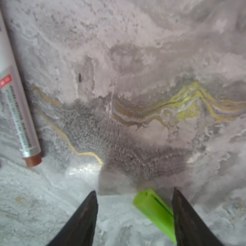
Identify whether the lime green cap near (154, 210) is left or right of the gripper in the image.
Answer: right
